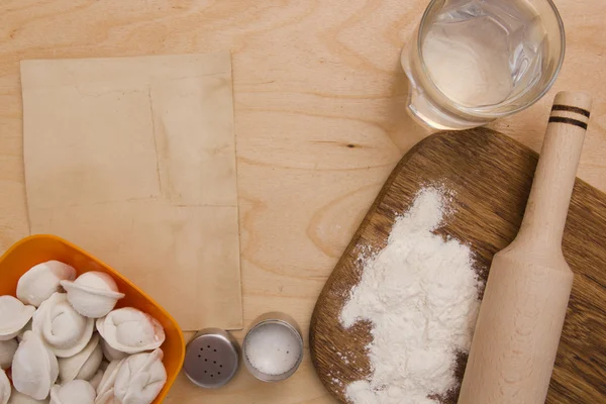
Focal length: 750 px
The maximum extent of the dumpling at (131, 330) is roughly 41 millimeters.
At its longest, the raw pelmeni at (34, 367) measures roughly 40 millimeters.
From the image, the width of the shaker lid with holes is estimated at 39 millimeters.
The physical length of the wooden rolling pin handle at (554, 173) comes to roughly 95 millimeters.
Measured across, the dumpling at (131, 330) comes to 27 millimeters.
